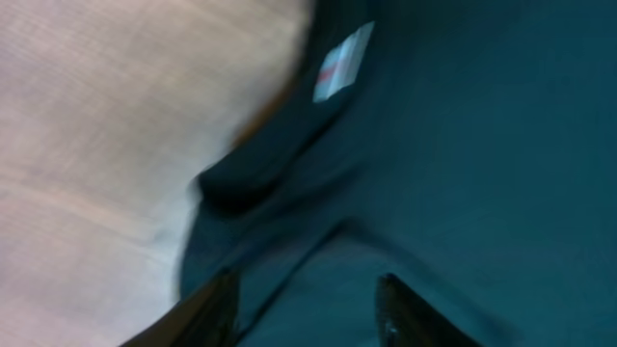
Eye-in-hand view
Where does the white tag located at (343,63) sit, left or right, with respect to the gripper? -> right
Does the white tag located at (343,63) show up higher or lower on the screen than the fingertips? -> higher
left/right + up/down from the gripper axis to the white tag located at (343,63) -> right 1.8 cm, up 5.2 cm
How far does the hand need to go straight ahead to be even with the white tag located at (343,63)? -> 10.2 cm
